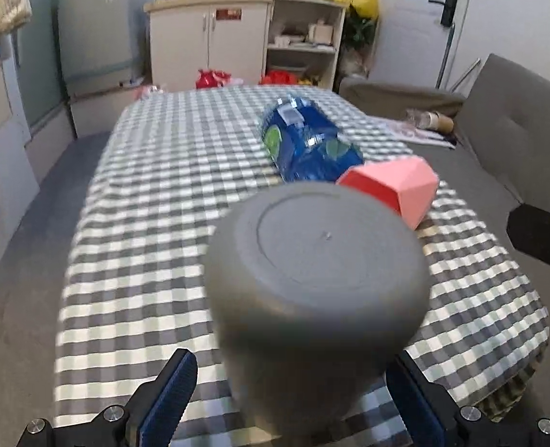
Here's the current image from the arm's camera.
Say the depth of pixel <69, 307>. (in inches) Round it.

Close to 6 in.

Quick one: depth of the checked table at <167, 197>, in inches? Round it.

It's about 10 in away.

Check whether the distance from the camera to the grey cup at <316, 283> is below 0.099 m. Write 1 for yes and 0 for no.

1

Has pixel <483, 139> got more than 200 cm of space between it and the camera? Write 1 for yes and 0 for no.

0

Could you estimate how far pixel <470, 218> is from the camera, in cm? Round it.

26 cm.

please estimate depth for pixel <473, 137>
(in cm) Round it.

Pixel <473, 137> sits about 94 cm away.

